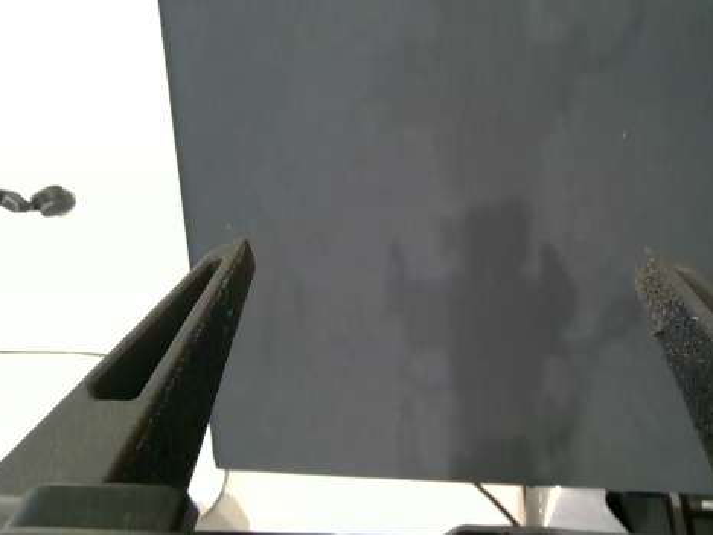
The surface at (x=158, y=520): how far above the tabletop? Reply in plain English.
The surface at (x=158, y=520) is 30cm above the tabletop.
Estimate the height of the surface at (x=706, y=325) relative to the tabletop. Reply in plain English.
Measured up from the tabletop, the surface at (x=706, y=325) is at 25cm.
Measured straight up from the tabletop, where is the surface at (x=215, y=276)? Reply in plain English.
The surface at (x=215, y=276) is 26cm above the tabletop.
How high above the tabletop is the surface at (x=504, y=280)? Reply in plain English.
The surface at (x=504, y=280) is 0cm above the tabletop.
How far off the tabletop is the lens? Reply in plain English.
The lens's height over the tabletop is 35cm.
